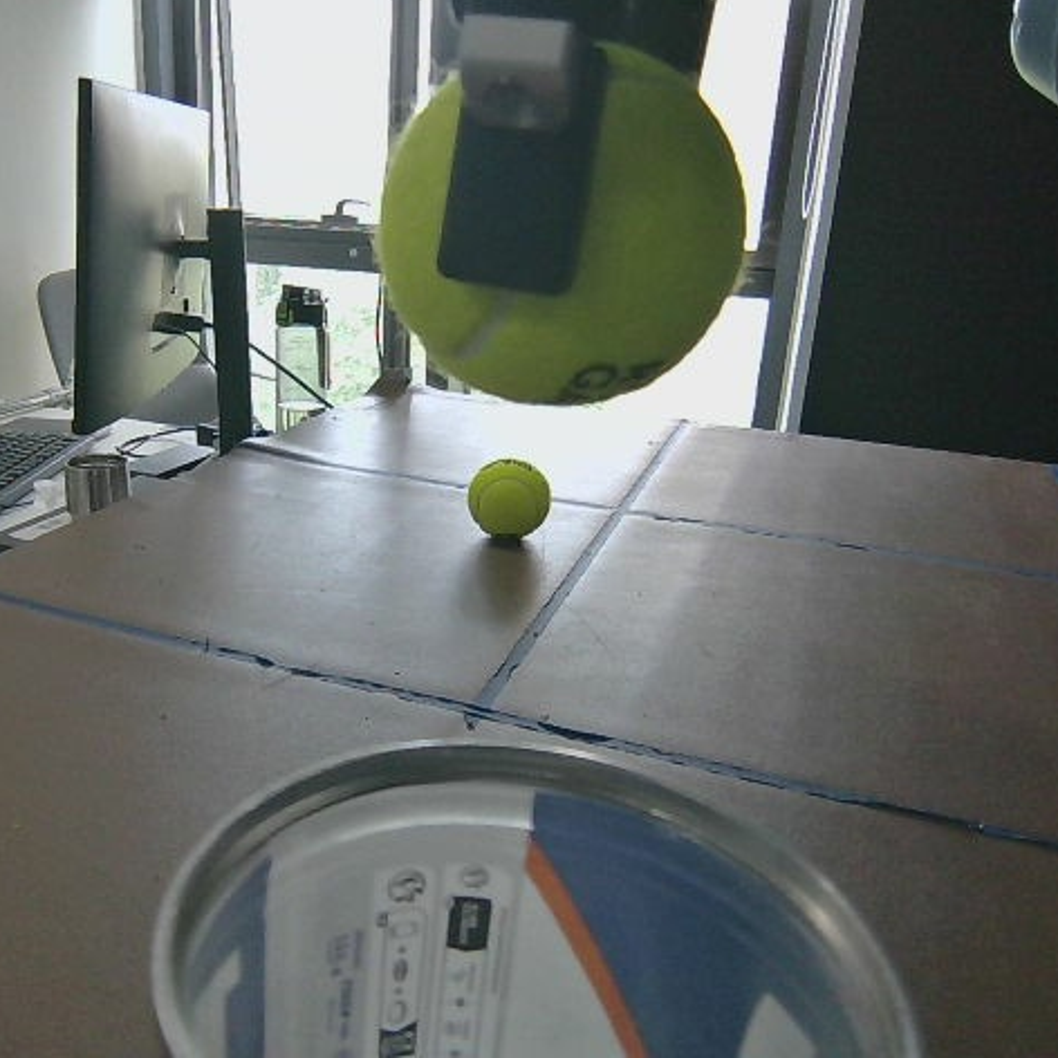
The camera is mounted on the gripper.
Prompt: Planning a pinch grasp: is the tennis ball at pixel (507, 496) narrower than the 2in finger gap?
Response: No.

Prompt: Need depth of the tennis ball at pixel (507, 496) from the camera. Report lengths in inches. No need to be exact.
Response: ~32in.

